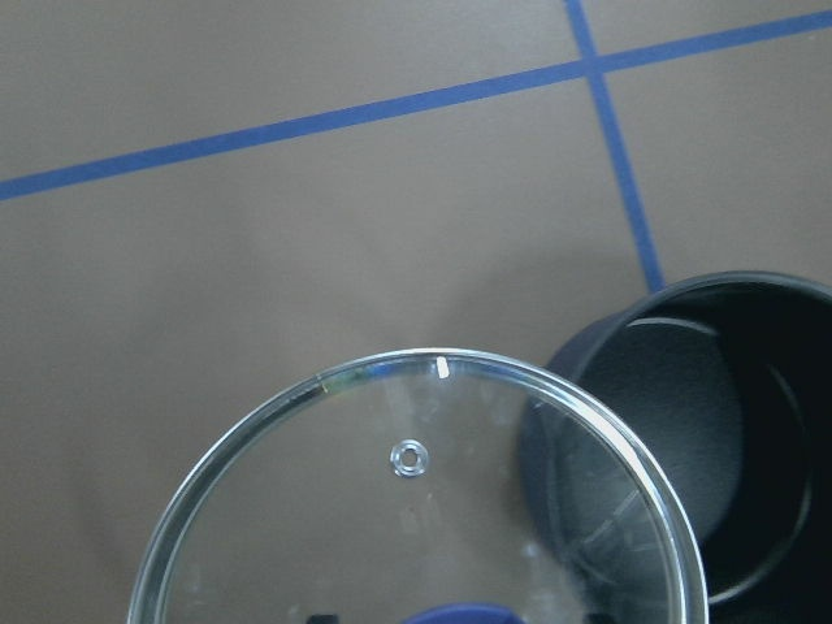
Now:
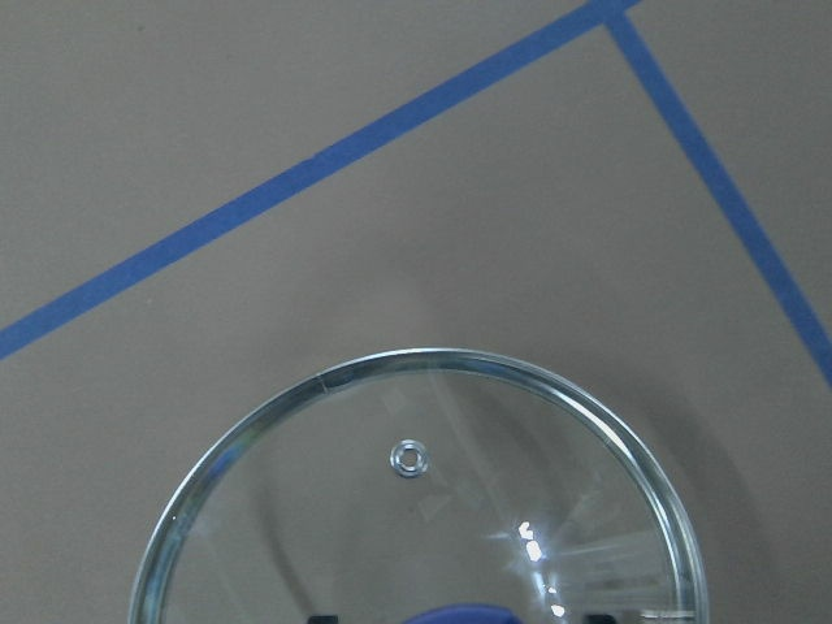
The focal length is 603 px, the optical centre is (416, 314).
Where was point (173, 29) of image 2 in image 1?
out of view
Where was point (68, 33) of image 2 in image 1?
out of view
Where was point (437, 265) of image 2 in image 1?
out of view
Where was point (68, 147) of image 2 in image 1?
out of view
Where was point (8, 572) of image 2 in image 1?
out of view
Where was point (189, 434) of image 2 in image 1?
out of view
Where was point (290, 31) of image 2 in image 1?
out of view
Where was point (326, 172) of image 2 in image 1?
out of view
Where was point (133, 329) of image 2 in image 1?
out of view
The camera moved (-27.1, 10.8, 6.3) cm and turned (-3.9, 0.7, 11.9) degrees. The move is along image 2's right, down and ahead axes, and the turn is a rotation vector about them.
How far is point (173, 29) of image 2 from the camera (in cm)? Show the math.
Same point in image 1: out of view, so can't triangulate
Depth by eye ~ 23.9 cm
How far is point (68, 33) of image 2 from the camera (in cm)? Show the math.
Same point in image 1: out of view, so can't triangulate
Depth by eye ~ 23.8 cm
